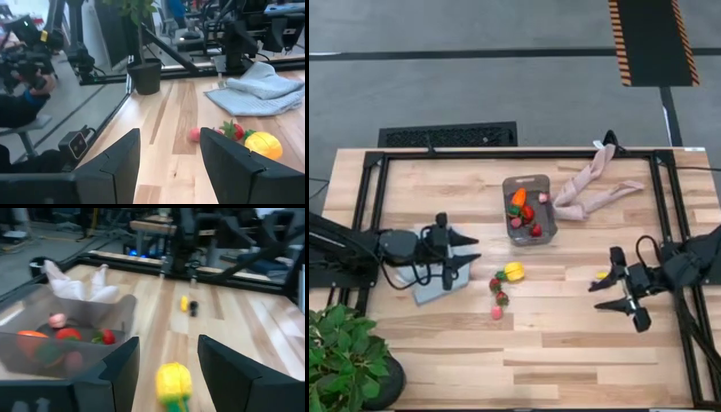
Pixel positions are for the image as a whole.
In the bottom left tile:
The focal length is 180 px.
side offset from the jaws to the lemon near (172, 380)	right: 2 cm
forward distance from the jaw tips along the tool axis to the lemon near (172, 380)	9 cm
